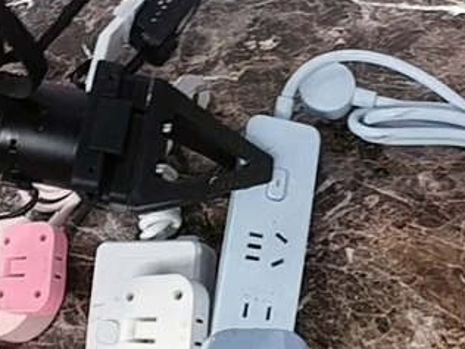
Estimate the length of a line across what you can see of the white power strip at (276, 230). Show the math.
True span ≈ 4.7 cm
Endpoints: (227, 223), (307, 235)
Span in pixels = √((307 − 227)² + (235 − 223)²) = 81 px
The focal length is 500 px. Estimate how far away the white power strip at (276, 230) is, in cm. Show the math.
Distance = focal length × true span ÷ span in pixels = 500 × 4.7 ÷ 81 = 29.0 cm
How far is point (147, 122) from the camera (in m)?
0.25
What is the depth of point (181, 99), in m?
0.26
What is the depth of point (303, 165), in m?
0.29
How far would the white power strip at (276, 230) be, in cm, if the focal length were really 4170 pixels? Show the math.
Distance = focal length × true span ÷ span in pixels = 4170 × 4.7 ÷ 81 = 242.0 cm
